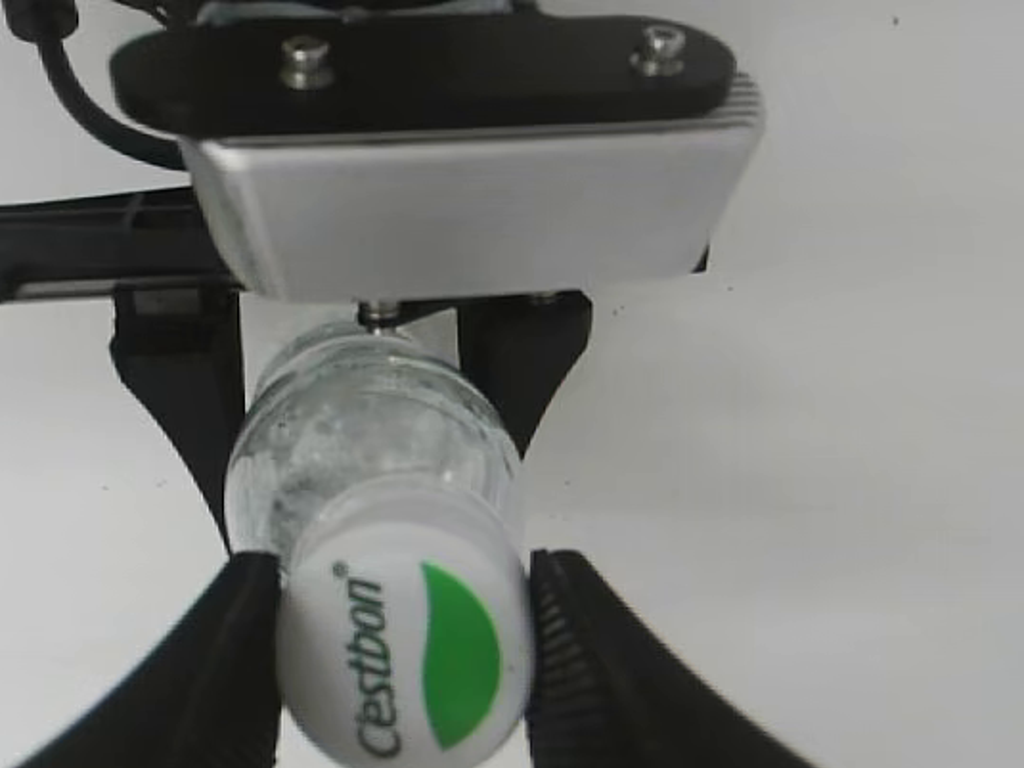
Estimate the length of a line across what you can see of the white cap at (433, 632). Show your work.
True span: about 2.8 cm
Edges: (278, 632), (531, 632)
Apparent span = 531 - 278 = 253 px
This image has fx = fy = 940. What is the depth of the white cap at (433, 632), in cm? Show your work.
Distance from the camera = focal length * true span / apparent span = 940 * 2.8 / 253 = 10.4 cm
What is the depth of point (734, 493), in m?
0.30
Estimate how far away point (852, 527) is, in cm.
30.2
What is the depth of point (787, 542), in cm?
30.2
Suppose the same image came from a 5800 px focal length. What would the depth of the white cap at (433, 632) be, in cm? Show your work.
Distance from the camera = focal length * true span / apparent span = 5800 * 2.8 / 253 = 64.2 cm
